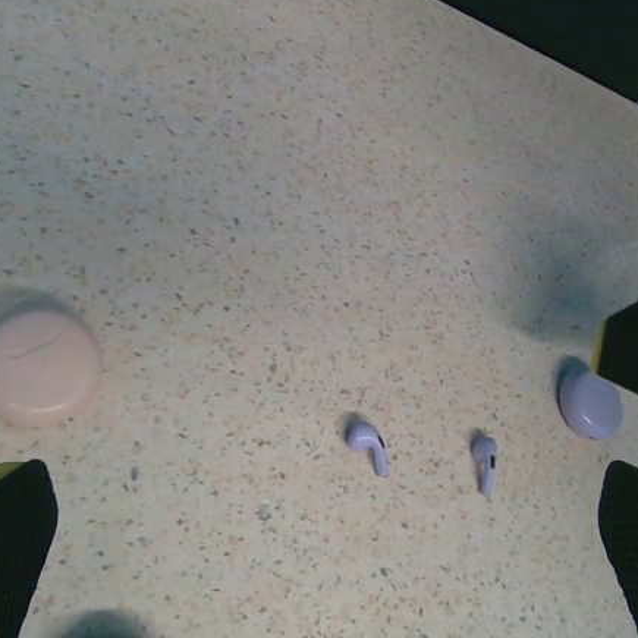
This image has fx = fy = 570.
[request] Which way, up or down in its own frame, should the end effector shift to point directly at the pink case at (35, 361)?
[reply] Go down.
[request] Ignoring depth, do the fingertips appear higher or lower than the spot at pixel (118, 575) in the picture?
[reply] The fingertips are higher in the picture.
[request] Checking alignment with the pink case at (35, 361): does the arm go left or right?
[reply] Should be left.
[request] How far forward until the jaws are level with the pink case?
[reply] I'd say 12.0 cm.
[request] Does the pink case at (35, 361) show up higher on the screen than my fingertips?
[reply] Yes.
